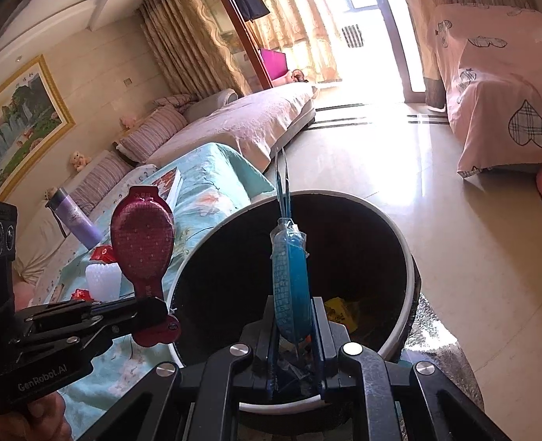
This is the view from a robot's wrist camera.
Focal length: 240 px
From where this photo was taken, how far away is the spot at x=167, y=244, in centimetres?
around 14.3 centimetres
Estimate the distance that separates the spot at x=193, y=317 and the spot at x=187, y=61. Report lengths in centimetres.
around 284.1 centimetres
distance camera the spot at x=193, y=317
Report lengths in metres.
around 0.203 metres
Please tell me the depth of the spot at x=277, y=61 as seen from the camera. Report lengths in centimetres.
around 286.1 centimetres
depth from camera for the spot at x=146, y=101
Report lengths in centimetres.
around 238.0 centimetres
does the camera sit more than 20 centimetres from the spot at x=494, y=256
yep
